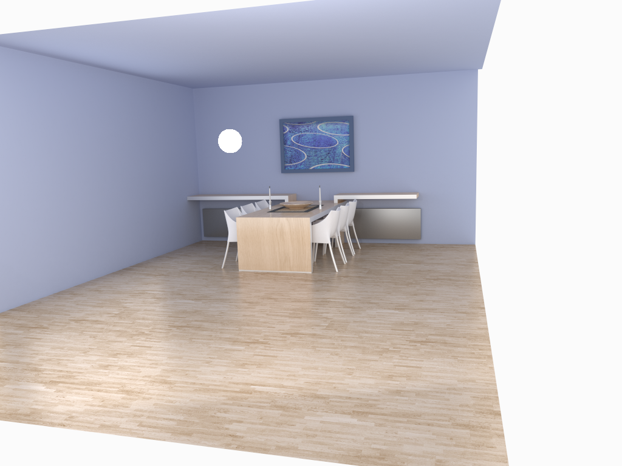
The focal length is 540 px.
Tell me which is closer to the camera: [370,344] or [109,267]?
[370,344]

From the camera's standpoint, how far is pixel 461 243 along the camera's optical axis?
8.62 metres

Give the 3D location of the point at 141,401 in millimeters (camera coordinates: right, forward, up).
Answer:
(-1071, 3411, -1071)

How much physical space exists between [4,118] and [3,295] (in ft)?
5.99

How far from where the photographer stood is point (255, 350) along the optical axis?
425cm

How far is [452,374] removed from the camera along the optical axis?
3677 mm

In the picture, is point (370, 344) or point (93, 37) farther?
point (93, 37)

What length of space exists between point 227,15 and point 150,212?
4.31 metres

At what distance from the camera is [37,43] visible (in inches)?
213

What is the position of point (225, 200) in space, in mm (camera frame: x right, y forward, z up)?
(-1519, 9590, 579)

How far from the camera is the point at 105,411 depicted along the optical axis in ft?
10.8

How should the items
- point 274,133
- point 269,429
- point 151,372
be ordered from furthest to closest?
1. point 274,133
2. point 151,372
3. point 269,429

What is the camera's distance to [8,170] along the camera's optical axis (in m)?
5.60

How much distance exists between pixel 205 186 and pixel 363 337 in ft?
19.5

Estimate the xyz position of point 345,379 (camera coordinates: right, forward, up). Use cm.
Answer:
(23, 365, -99)

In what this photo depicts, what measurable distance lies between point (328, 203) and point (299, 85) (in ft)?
6.80

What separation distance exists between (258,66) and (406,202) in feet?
10.6

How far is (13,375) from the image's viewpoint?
3888 millimetres

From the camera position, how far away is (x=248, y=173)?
9403 millimetres

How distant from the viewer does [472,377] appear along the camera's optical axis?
3630 mm

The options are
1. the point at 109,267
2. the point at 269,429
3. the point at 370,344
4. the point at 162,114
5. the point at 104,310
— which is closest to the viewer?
the point at 269,429

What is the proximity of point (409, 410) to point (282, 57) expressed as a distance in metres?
4.79

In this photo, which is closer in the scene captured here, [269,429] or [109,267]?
[269,429]
